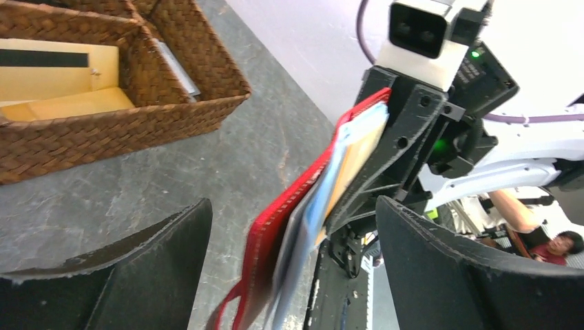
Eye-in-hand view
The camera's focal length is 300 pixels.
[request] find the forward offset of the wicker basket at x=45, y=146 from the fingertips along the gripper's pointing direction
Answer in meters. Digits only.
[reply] 0.058
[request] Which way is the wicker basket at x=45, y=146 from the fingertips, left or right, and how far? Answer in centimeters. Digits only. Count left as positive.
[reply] +16.8
